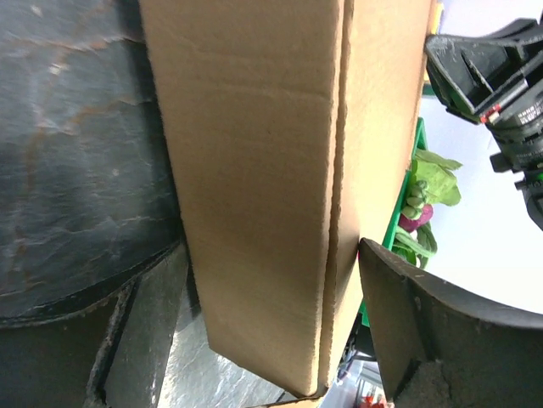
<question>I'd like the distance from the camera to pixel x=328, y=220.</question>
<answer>4 in</answer>
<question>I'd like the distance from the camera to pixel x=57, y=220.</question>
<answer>4 in</answer>
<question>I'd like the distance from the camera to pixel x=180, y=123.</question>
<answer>4 in</answer>
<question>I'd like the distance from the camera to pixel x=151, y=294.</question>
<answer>4 in</answer>
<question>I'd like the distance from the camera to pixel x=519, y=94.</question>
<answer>12 in</answer>
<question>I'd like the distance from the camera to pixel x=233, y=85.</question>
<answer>4 in</answer>
